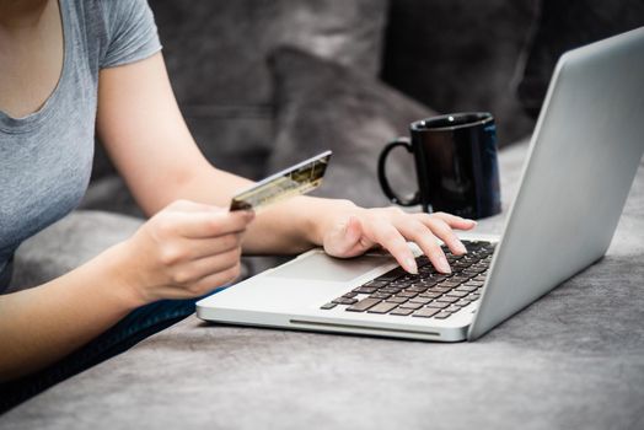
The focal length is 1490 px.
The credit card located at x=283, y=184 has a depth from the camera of 1.09 m.
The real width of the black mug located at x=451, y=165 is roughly 0.12 m.
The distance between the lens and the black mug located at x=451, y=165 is 1.48 m.
